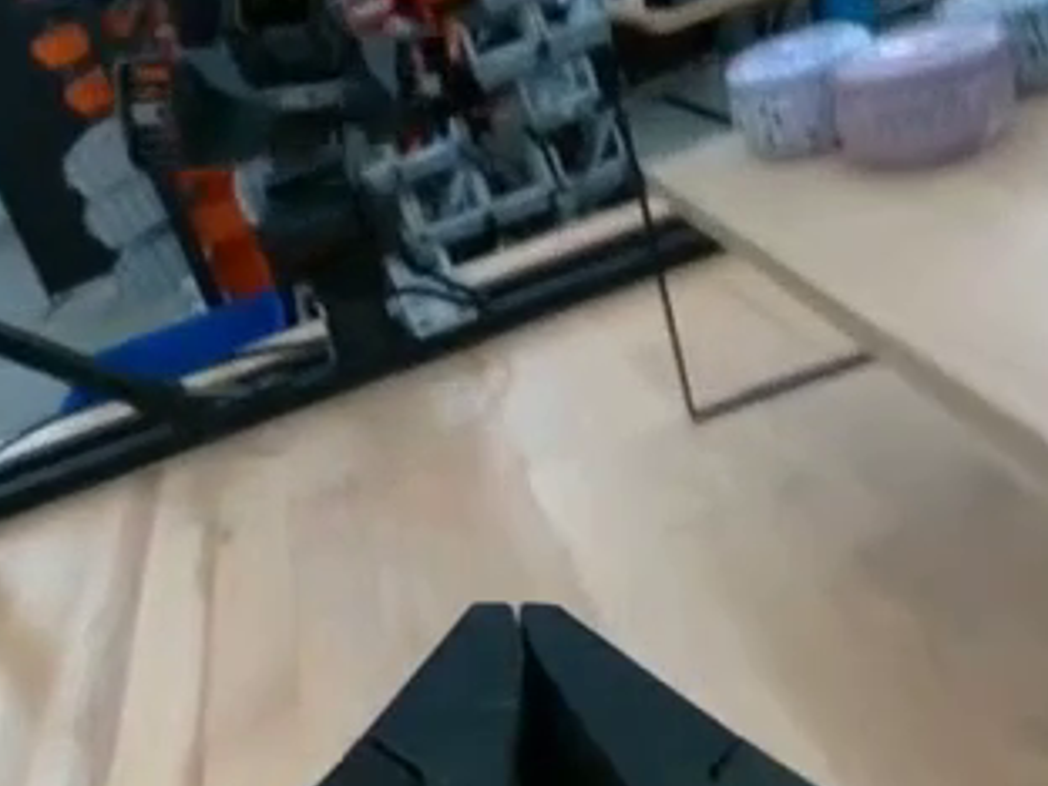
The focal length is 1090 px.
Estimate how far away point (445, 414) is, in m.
0.721
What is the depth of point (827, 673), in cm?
40.7
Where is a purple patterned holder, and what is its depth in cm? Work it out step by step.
Position in the image: (928, 82)
Opposite edges: (839, 102), (1013, 87)
Apparent span = sqrt((1013 - 839)^2 + (102 - 87)^2) = 175 px
Real span: about 6.2 cm
Distance = focal length * real span / apparent span = 1090 * 6.2 / 175 = 38.6 cm
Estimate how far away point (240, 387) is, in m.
0.821
